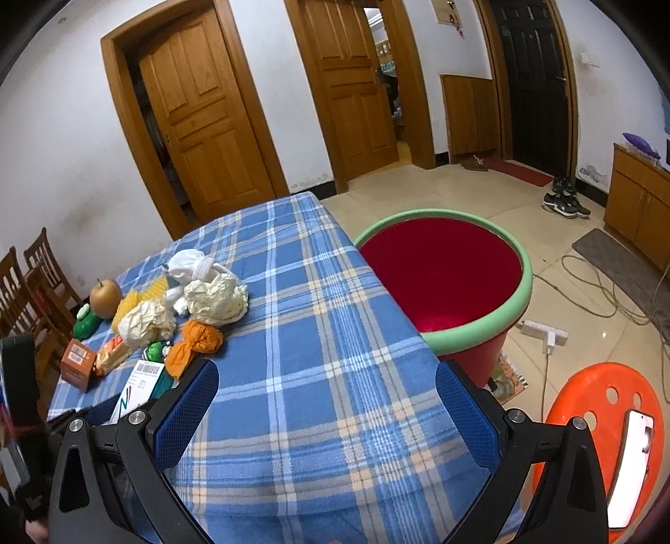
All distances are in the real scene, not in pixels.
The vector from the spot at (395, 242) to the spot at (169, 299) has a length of 32.8 centimeters.
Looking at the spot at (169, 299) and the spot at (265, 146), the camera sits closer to the spot at (169, 299).
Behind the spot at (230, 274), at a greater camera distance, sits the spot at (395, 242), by 12.7 centimeters.
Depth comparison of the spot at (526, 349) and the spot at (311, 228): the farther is the spot at (526, 349).
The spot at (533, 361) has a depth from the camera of 60.2 centimeters.
